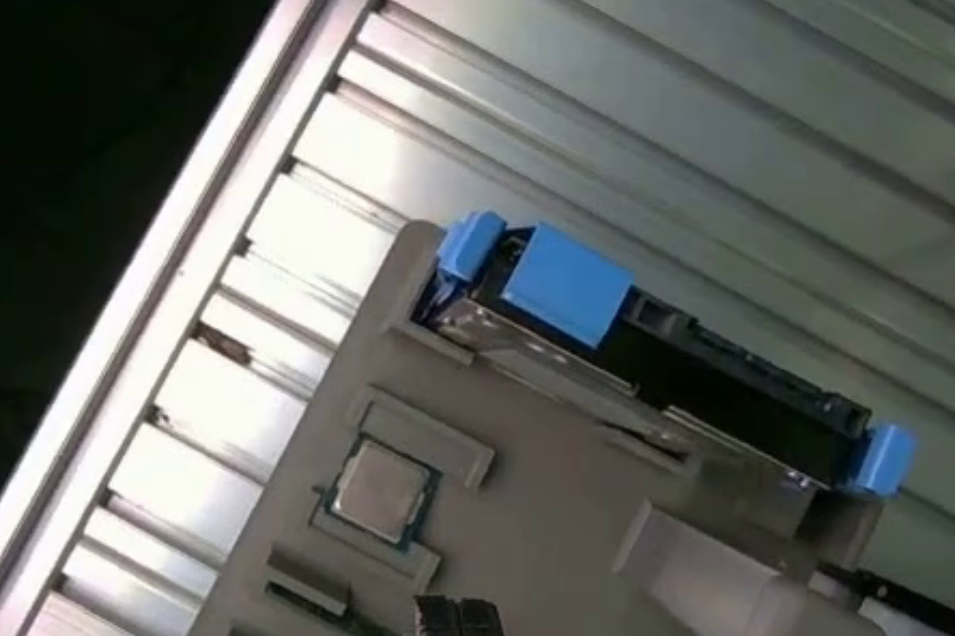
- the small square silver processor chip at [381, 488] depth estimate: 341 mm
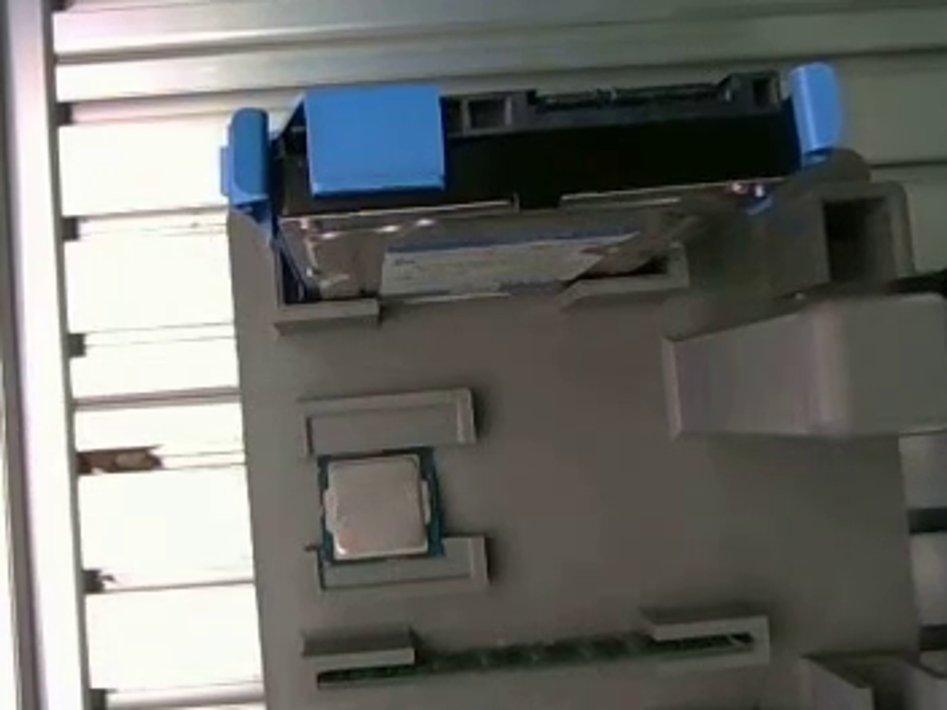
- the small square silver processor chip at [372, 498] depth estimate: 343 mm
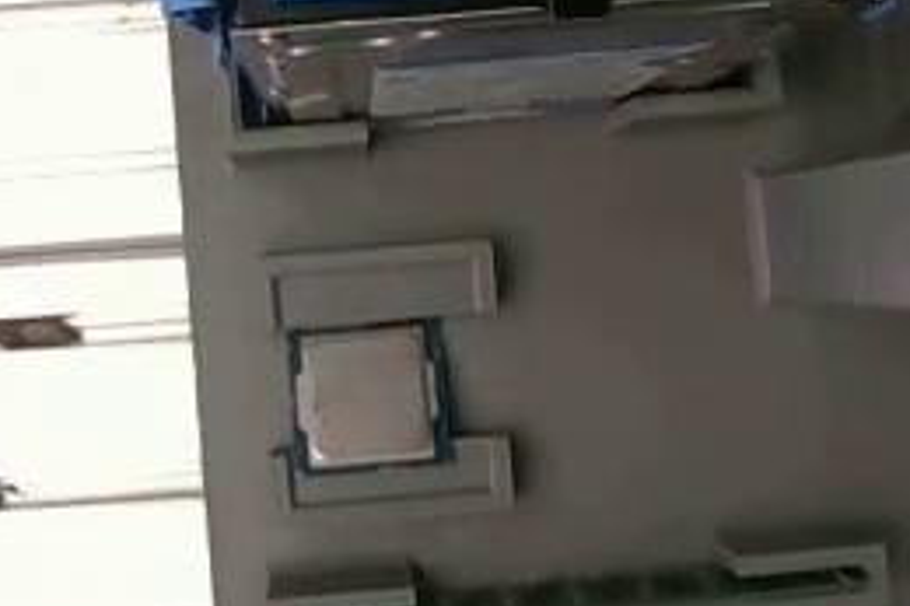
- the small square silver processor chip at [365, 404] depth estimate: 335 mm
